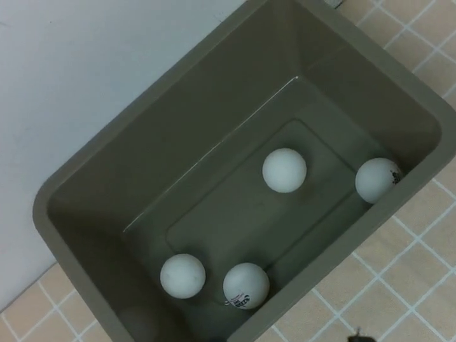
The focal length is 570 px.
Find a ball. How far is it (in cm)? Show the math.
Location: (285, 166)
Edges: (262, 170), (306, 170)
Apparent size = 306 - 262 = 44 px
Physical size: about 3.9 cm
Distance = focal length * physical size / apparent size = 570 * 3.9 / 44 = 50.5 cm
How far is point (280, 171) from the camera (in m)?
0.51
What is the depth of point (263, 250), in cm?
52.5
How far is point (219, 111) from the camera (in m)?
0.55
